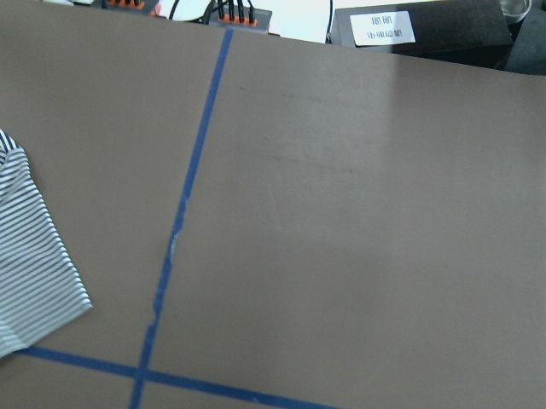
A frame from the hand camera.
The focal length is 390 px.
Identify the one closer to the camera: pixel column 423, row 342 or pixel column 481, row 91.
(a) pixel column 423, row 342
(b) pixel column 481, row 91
a
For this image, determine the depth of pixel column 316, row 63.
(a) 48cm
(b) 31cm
a
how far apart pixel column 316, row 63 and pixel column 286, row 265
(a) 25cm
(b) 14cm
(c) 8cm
a
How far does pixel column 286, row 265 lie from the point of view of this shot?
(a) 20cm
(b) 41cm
b
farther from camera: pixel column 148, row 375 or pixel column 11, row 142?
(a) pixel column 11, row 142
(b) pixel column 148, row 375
a
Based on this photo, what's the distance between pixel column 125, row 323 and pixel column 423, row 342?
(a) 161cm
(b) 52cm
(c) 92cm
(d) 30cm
d
